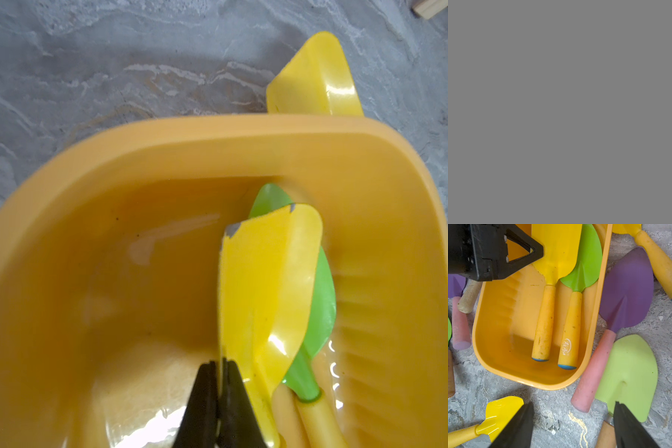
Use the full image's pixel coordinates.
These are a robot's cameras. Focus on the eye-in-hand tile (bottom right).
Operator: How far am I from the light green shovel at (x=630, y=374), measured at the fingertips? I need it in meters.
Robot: The light green shovel at (x=630, y=374) is 0.139 m away.
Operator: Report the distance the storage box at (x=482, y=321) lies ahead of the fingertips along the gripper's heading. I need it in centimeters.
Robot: About 14.2 cm along the axis.
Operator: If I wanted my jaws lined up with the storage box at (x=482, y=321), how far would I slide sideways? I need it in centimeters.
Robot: Approximately 13.8 cm to the left.
